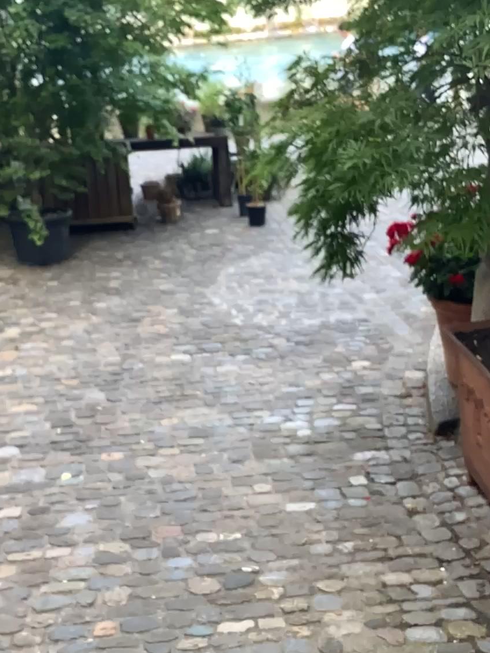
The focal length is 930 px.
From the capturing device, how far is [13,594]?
9.52ft

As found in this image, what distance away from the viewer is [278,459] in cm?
383

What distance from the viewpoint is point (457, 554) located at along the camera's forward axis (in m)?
3.04

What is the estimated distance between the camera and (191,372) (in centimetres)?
489

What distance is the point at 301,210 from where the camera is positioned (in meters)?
2.63

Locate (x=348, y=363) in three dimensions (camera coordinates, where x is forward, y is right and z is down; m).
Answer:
(4.91, 0.54, 0.19)

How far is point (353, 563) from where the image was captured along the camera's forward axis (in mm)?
3028

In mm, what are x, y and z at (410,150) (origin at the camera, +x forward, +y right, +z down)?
(2476, 437, -468)

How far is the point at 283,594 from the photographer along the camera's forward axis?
9.41ft

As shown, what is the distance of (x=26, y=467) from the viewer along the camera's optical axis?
381cm

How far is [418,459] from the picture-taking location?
379cm

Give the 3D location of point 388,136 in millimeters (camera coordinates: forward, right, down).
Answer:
(2505, 384, -509)
